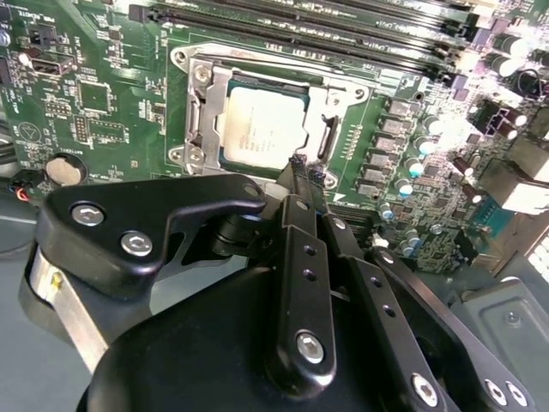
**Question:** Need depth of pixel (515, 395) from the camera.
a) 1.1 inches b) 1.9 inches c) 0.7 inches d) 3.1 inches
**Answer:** d

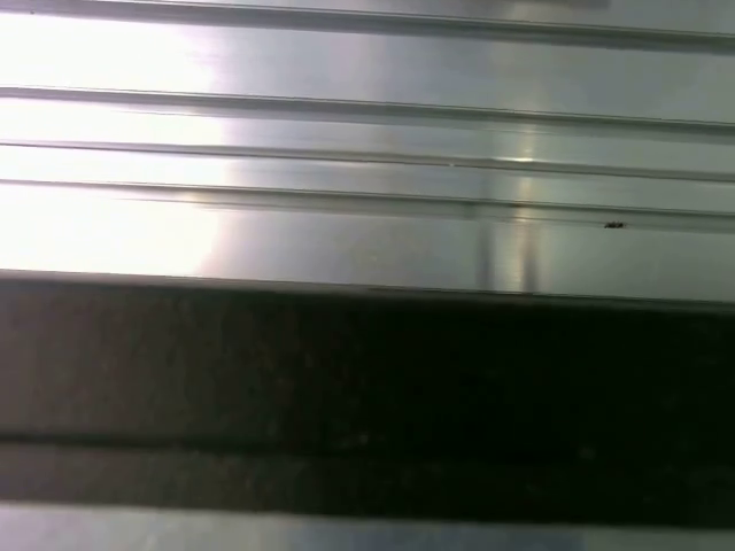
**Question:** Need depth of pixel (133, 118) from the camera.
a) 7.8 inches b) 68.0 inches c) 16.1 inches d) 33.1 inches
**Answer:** a

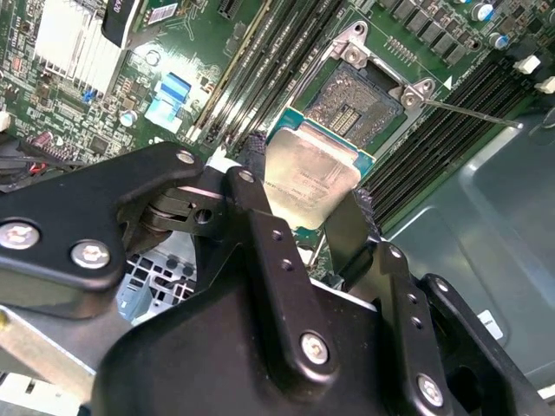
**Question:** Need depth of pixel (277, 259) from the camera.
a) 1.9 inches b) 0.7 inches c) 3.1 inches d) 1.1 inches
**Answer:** c

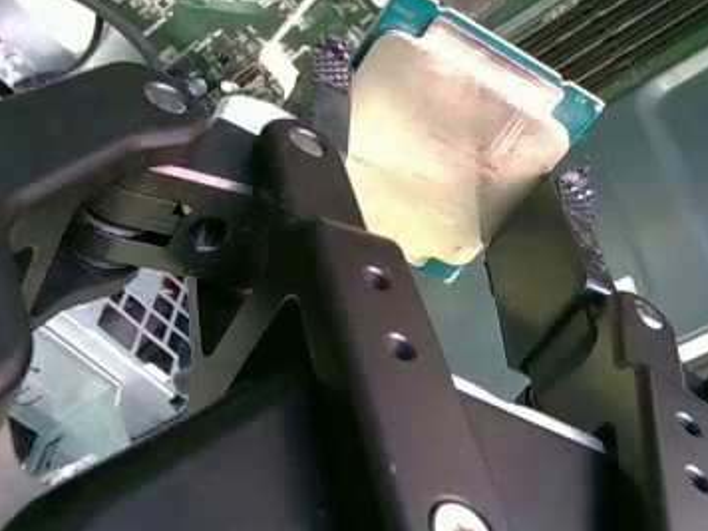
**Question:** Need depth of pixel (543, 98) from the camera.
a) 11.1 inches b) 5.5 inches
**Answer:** b

